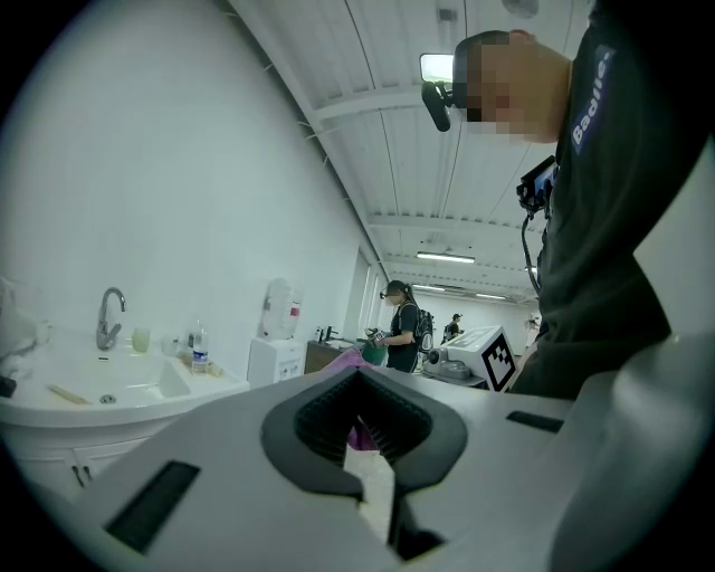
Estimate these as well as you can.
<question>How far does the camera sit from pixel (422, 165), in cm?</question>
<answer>168.7</answer>
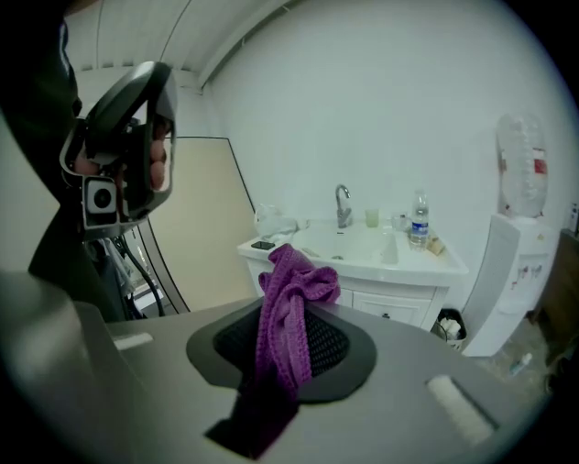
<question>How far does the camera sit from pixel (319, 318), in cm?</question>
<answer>7.4</answer>
